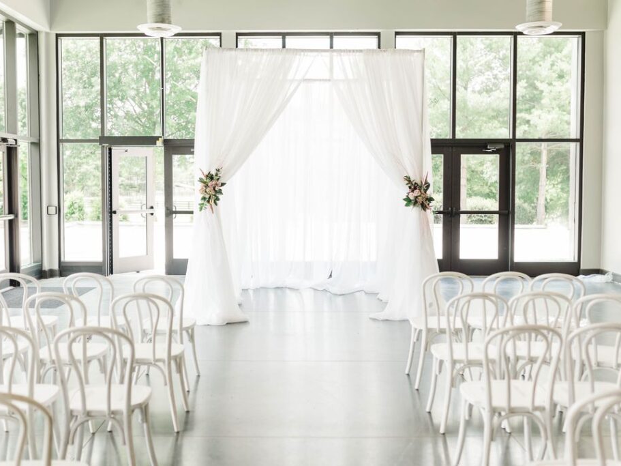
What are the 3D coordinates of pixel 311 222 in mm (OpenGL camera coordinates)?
(10, 154, -9289)

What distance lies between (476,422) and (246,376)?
5.95 ft

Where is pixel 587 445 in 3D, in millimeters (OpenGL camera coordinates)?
(1549, -1187, -3665)

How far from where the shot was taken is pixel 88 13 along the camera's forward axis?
10084 mm

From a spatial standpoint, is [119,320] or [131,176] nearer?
[119,320]

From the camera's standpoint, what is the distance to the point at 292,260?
940 centimetres

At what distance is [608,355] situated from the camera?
4.04m

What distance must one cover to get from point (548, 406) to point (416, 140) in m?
5.00

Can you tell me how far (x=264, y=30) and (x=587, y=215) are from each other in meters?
5.83

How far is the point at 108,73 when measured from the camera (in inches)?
406

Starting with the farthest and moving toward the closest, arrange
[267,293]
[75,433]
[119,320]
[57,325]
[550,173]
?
[550,173], [267,293], [57,325], [119,320], [75,433]

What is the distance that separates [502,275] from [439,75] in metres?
6.31

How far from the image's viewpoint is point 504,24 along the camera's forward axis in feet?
33.1

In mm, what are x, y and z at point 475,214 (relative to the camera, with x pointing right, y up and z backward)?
(2645, 295, -10525)

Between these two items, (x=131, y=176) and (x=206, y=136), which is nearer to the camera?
(x=206, y=136)

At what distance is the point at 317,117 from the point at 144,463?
6.50m

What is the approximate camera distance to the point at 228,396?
4.58 meters

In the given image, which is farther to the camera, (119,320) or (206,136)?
(206,136)

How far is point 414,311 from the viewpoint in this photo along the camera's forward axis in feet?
23.2

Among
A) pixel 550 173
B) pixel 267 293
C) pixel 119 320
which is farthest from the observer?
pixel 550 173

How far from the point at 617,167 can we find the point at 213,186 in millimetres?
6257

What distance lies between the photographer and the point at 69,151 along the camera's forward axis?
10373mm

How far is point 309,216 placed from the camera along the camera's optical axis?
930 centimetres
